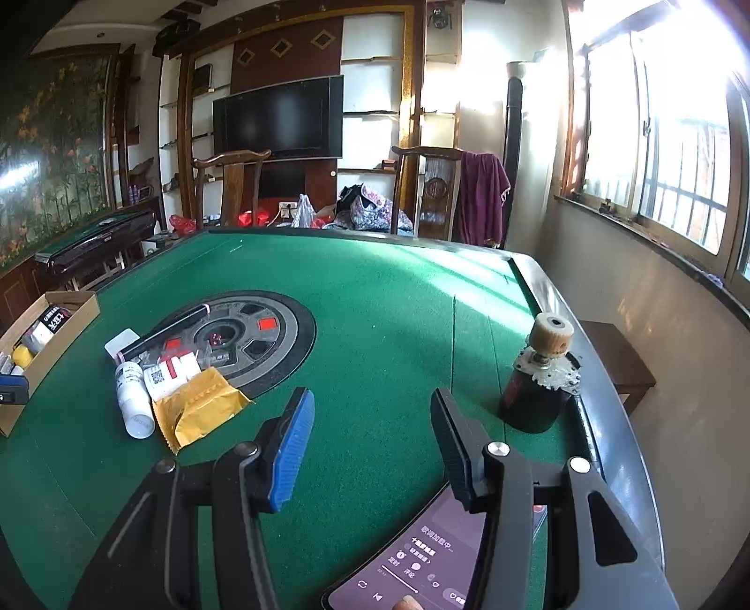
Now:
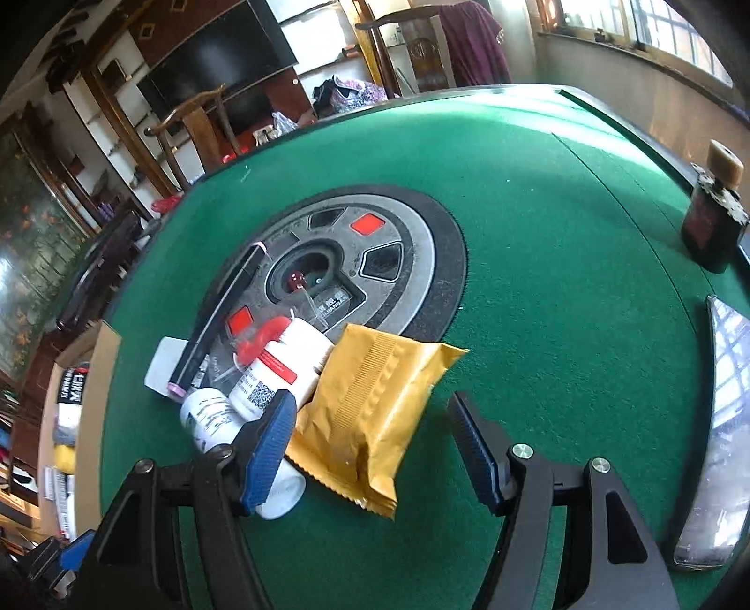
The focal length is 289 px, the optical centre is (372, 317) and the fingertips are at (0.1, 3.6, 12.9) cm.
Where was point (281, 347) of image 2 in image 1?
[178, 362]
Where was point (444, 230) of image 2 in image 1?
[302, 344]
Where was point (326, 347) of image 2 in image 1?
[197, 372]
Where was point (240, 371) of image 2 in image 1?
[156, 364]
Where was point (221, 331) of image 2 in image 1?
[160, 344]
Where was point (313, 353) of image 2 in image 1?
[189, 371]
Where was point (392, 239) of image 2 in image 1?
[272, 338]
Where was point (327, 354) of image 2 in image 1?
[195, 375]
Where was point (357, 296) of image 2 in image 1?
[233, 360]
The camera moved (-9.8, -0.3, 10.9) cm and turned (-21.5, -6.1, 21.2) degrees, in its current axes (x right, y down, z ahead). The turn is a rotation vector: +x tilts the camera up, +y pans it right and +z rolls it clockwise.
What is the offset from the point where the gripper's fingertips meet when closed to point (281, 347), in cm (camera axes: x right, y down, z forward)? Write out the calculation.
Match in image 1: (178, 362)
Lens distortion: too large to triangulate
Depth by eye: about 13.4 cm
Right of the camera: about -4.4 cm
Down from the camera: about 1.5 cm
Offset = (right, down, depth) - fingertips = (-4.4, 1.5, 13.4) - (0.1, 3.6, 12.9) = (-4.5, -2.1, 0.5) cm
Between the fingers? no
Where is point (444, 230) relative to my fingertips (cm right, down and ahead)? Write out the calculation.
Match in image 1: (302, 344)
Lens distortion: small
Corrected for the turn = (302, 344) rotated by (21.5, 6.1, -21.2) degrees = (327, 255)
Disparity in x = 327 - 444 = -117 px
Pixels from centre = 327 - 372 = -45 px
Depth = (focal length * move right - pixels from centre * move ahead) / disparity = (289 * (-9.8) - (-45) * 10.9) / (-117) = (-2832.2 - (-490.5)) / (-117) = -2341.7 / (-117) = 20.0 cm
Right of the camera: about 5.3 cm
Down from the camera: about -6.4 cm
Offset = (right, down, depth) - fingertips = (5.3, -6.4, 20.0) - (0.1, 3.6, 12.9) = (5.2, -10.0, 7.1) cm
Between the fingers? no
